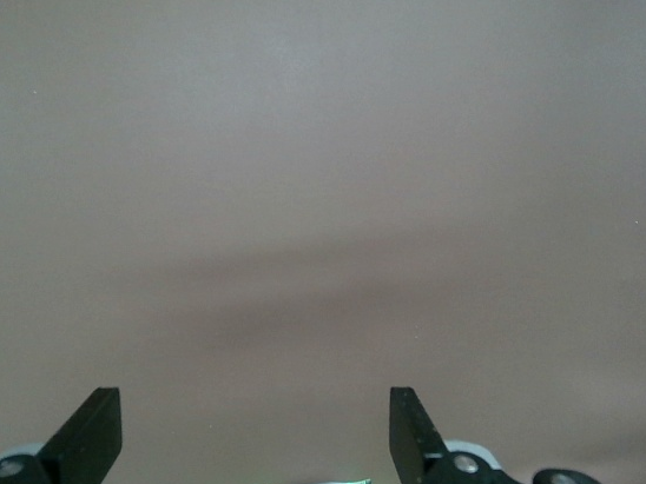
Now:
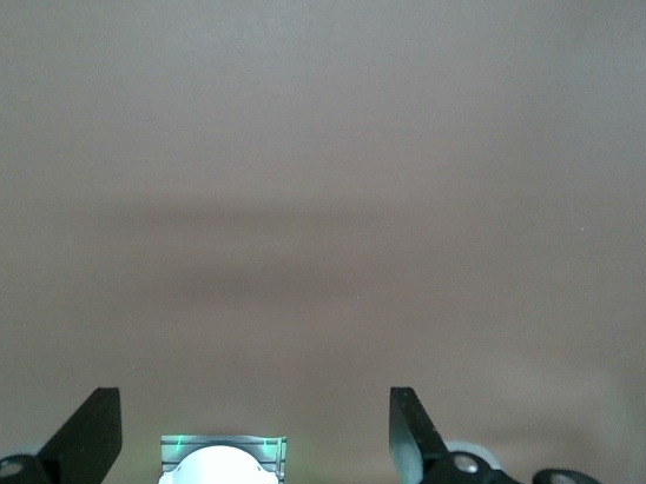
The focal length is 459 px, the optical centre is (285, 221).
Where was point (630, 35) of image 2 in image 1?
[640, 26]
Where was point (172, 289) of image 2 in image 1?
[236, 345]
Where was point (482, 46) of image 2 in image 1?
[491, 66]
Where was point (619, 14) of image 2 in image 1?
[623, 9]
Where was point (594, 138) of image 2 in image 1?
[627, 130]
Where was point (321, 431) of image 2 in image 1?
hidden
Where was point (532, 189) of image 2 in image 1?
[573, 191]
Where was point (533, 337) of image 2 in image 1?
[610, 341]
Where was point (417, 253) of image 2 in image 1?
[468, 274]
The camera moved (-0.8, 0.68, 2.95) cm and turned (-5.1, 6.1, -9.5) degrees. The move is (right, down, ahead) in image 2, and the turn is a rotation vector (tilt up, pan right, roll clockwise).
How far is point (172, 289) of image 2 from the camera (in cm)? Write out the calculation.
In image 1: (236, 345)
Lens distortion: small
Without the rotation = (236, 345) rotated by (5.1, -6.1, 9.5) degrees = (171, 290)
Disparity in x = 171 - 172 = -1 px, too small to triangulate
Depth by eye ≈ 64.1 cm
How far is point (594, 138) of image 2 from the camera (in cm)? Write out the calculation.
In image 1: (627, 130)
Lens distortion: small
Without the rotation = (627, 130) rotated by (5.1, -6.1, 9.5) degrees = (574, 146)
Disparity in x = 574 - 594 = -20 px
Pixels from centre = 574 - 285 = 289 px
Depth = (focal length × move right - pixels from centre × move ahead) / disparity = (459 × (-0.8) - 289 × 2.95) / (-20) = (-367.2 - 852.55) / (-20) = -1219.75 / (-20) = 61.0 cm
